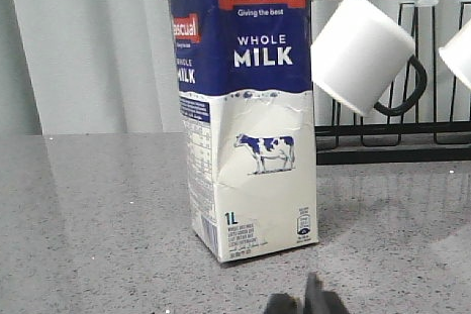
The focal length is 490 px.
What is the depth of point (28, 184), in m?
0.52
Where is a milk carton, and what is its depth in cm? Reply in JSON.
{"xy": [241, 42], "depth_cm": 28.8}
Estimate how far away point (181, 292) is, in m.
0.31
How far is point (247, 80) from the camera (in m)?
0.30
